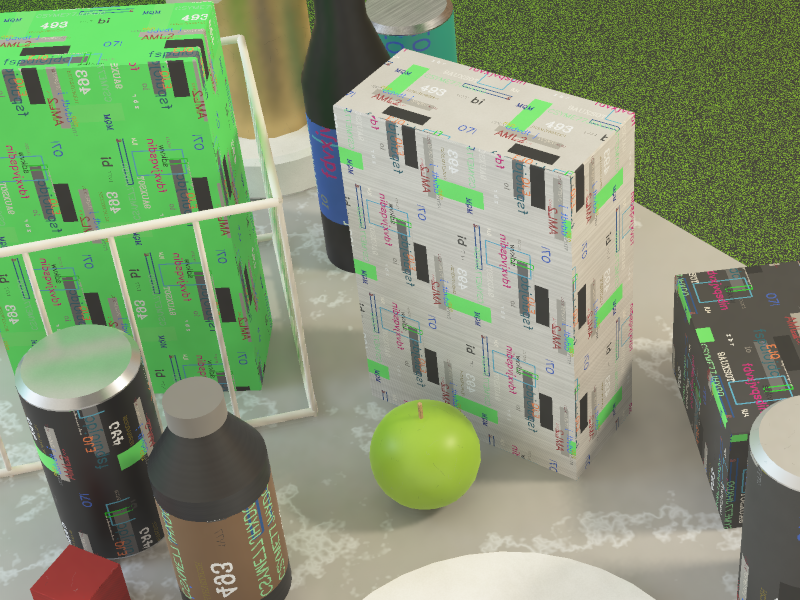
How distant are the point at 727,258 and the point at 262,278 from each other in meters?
0.305

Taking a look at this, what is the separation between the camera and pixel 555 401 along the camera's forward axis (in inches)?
33.05

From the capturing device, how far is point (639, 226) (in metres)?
1.046

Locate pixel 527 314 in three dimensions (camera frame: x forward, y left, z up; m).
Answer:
(0.812, -0.067, -0.008)

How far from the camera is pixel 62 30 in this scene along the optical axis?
839 mm

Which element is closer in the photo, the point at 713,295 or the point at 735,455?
the point at 735,455

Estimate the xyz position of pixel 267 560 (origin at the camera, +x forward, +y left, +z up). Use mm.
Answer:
(794, 68, -134)

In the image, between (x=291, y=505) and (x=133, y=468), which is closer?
(x=133, y=468)

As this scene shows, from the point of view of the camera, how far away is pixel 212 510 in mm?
754

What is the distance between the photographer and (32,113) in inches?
32.59

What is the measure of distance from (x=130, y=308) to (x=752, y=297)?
13.72 inches

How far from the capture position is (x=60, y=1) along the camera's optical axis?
3000 millimetres

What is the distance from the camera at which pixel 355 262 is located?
872 mm

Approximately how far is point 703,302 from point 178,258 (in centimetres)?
30.1

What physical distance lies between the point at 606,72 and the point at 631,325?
1819mm

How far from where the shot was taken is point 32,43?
2.725ft

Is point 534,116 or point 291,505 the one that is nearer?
point 534,116
